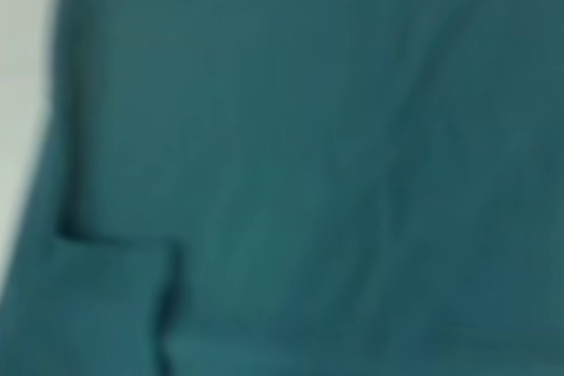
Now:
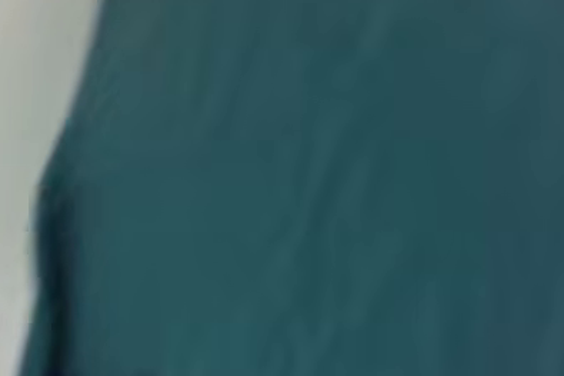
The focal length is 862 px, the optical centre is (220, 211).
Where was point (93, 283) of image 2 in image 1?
[119, 121]
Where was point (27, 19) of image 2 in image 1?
out of view
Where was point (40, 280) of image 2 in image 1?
[53, 106]
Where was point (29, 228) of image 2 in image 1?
[38, 39]
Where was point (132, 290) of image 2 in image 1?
[170, 139]
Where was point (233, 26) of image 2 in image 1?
out of view
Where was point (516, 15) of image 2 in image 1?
out of view
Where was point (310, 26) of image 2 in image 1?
out of view
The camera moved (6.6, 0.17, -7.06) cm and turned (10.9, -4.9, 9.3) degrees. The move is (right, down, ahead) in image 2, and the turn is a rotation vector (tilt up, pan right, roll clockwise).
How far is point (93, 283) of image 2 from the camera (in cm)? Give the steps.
Match in image 1: (119, 121)
Lens distortion: small
Without the rotation = (119, 121) rotated by (-10.9, 4.9, -9.3) degrees = (193, 296)
Shift in x = 193 - 93 = 100 px
Pixels from centre = 193 - 220 = -27 px
Depth = (focal length * move right - pixels from centre * move ahead) / shift = (862 * 6.6 - (-27) * (-7.06)) / 100 = (5689.2 - 190.62) / 100 = 5498.58 / 100 = 55.0 cm
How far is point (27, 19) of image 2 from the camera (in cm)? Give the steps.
Match in image 1: out of view, so can't triangulate
Depth ≈ 81.3 cm
